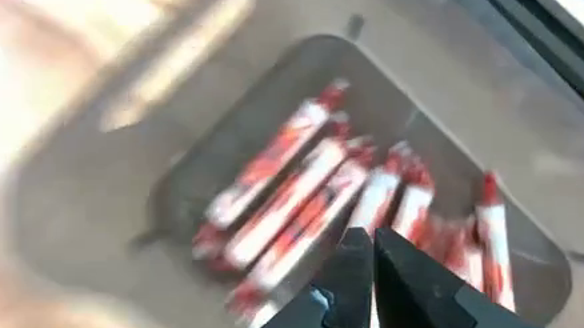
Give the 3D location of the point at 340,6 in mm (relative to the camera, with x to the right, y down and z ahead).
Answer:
(23, -72, 199)

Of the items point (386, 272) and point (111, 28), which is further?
point (111, 28)

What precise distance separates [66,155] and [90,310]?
0.068m

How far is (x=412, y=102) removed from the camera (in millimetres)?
195

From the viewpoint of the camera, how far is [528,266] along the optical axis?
18.6 centimetres

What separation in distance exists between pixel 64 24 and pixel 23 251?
99 mm

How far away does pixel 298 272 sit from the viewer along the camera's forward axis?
0.580ft

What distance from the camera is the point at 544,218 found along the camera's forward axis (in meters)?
0.188

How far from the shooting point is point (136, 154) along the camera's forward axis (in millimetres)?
198

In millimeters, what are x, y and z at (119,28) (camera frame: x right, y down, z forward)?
(-75, -59, 200)

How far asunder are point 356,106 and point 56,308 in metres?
0.157

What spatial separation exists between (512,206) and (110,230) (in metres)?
0.180

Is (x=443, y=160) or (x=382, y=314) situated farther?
(x=443, y=160)

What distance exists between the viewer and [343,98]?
195 mm

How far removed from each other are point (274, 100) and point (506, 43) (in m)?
0.112

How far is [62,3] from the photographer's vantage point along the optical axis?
201 millimetres

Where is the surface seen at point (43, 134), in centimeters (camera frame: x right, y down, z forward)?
(-10.6, -1.3, 19.9)

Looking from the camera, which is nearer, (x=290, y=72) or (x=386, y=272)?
(x=386, y=272)

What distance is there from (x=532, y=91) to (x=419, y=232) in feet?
0.293

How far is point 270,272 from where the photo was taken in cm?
17.8

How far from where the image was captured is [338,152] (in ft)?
0.612
